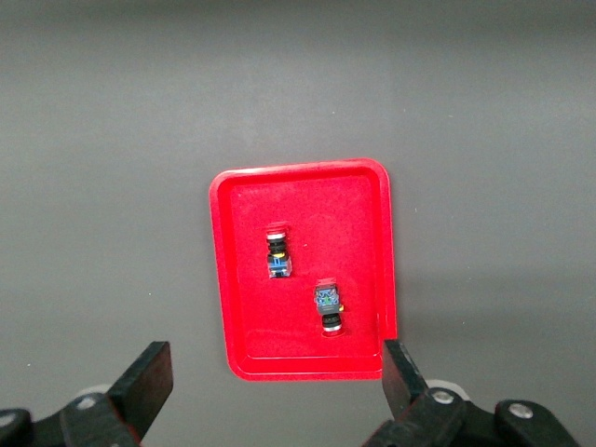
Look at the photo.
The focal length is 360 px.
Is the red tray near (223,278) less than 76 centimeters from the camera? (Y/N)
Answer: Y.
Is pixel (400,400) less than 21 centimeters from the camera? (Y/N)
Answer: Y.
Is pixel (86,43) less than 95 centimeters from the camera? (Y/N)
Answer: Y.
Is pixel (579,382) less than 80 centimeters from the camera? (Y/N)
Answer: Y.
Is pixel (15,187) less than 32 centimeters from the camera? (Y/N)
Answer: N.
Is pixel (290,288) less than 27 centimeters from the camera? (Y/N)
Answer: N.
